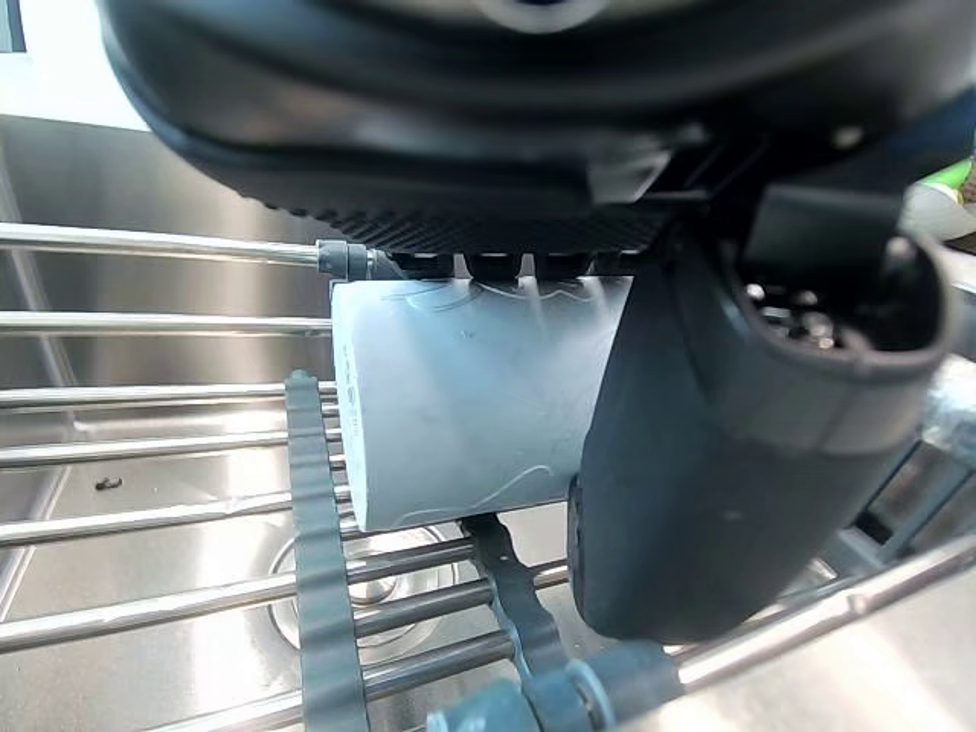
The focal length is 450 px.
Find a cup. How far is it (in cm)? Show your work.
Location: (458, 398)
Opposite edges: (481, 286), (488, 512)
Span in pixels = sqrt((488 - 481)**2 + (512 - 286)**2) = 226 px
Real span ~ 5.0 cm
Distance = focal length * real span / span in pixels = 450 * 5.0 / 226 = 10.0 cm
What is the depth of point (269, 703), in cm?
9.2
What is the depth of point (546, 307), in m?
0.100
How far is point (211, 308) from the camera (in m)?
0.302
